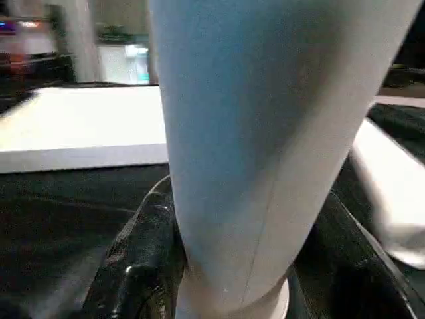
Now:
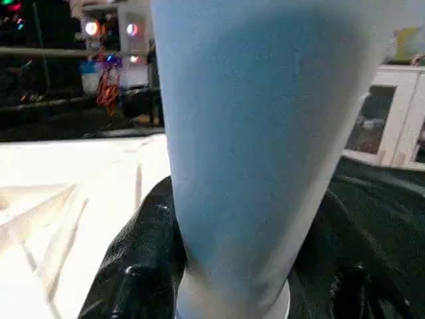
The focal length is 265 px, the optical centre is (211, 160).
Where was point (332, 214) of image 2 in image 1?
on the gripper
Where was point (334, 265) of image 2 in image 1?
on the gripper
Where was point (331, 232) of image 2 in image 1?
on the gripper
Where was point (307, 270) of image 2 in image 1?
on the gripper
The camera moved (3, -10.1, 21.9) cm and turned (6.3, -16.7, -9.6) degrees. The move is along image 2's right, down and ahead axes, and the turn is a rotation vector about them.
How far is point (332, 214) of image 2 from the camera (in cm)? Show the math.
In image 1: it moves with the camera, so can't triangulate
Depth by eye ≈ 6.9 cm
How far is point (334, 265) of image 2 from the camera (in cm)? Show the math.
In image 1: it moves with the camera, so can't triangulate
Depth by eye ≈ 5.9 cm
